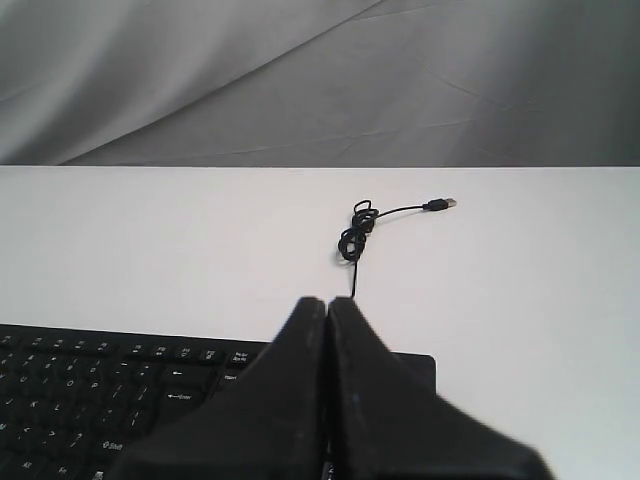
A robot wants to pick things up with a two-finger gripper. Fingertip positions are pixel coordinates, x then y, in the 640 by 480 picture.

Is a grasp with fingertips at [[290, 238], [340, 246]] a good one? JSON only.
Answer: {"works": false, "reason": "finger_hits_object"}

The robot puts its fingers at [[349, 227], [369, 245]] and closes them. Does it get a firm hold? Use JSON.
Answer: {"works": false, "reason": "too_narrow"}

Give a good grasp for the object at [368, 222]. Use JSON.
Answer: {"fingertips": [[339, 233], [379, 238]]}

